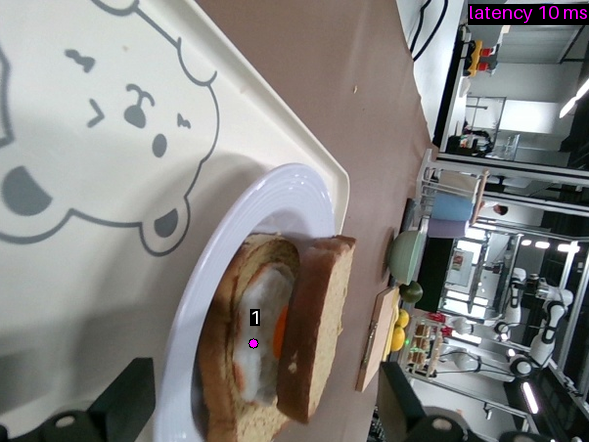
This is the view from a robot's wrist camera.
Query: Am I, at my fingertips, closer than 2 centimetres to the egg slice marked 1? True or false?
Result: False
